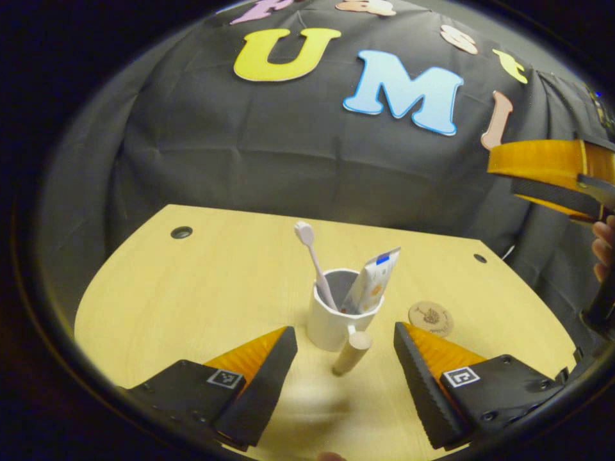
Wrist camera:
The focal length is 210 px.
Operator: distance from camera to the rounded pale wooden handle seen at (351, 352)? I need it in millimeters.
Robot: 163 mm.
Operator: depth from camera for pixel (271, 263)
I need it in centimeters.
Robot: 41.0 cm.
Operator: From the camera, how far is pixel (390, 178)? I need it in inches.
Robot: 23.6 in.
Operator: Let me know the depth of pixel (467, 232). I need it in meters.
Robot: 0.667 m.
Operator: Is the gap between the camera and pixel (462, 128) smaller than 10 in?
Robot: Nope.
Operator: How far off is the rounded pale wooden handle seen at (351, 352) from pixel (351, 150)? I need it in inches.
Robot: 22.8 in.
